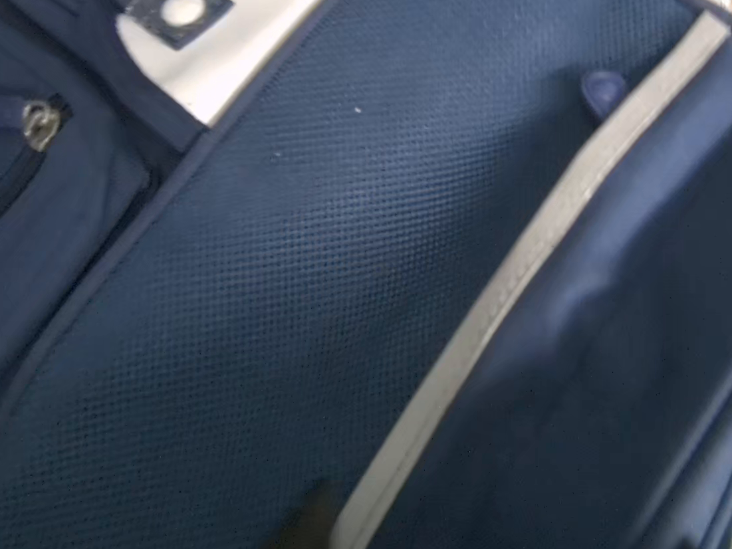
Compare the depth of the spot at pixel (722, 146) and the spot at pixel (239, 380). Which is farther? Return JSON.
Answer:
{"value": "spot at pixel (239, 380)"}
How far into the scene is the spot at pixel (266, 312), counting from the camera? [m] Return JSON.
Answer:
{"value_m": 0.127}
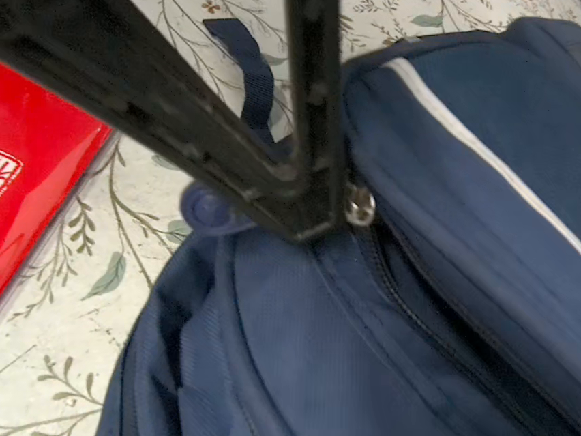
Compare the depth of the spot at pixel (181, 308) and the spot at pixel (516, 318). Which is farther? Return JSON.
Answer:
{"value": "spot at pixel (181, 308)"}
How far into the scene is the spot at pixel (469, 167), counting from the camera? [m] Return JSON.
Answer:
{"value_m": 0.121}
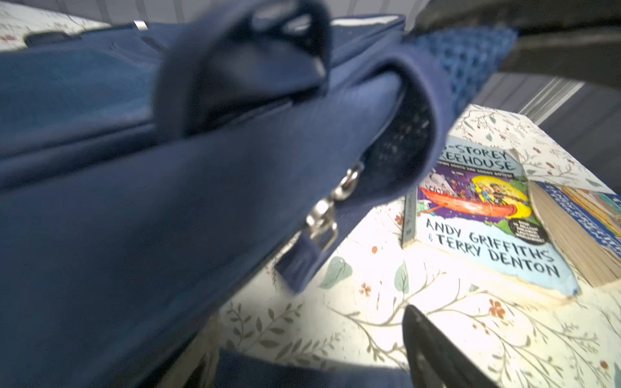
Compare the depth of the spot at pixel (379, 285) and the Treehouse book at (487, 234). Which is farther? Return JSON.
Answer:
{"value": "Treehouse book at (487, 234)"}
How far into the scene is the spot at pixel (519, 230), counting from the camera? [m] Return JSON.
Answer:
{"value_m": 0.213}
